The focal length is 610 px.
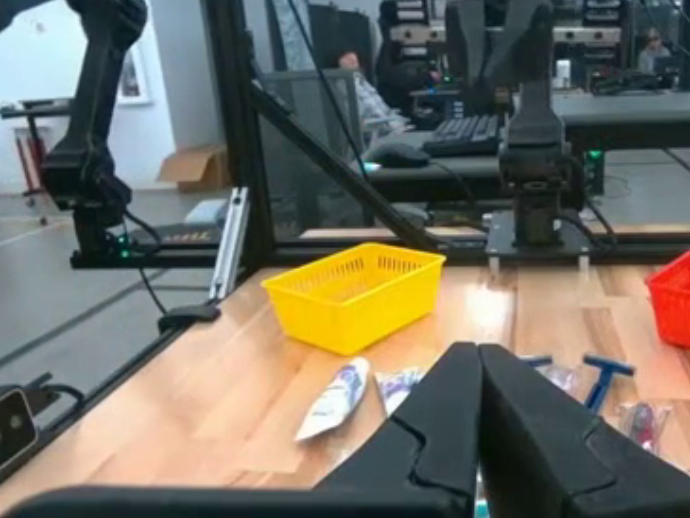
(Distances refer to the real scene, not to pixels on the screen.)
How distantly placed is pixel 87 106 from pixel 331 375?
51.9cm

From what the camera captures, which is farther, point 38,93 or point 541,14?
point 38,93

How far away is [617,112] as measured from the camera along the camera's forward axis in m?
1.01

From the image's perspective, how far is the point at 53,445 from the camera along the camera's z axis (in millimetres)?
470

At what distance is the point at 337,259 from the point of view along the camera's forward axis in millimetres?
663

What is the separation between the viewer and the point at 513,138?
0.69 meters

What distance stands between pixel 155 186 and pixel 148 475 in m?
5.65

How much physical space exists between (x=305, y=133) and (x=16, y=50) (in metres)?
4.90

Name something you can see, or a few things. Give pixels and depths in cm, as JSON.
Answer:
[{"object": "table", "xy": [566, 326], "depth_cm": 55.9}]

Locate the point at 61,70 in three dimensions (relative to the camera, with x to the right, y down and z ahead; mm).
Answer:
(-2079, -1400, 4872)

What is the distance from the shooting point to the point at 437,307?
0.64m

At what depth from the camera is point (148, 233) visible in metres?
0.93

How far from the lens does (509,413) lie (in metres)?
0.08

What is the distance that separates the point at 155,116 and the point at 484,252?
5254 millimetres

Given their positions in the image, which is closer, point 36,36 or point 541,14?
point 541,14

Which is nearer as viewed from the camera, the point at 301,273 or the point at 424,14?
the point at 424,14

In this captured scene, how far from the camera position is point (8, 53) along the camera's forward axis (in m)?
4.86

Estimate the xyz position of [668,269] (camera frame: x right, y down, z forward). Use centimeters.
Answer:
(29.2, 0.9, 51.8)
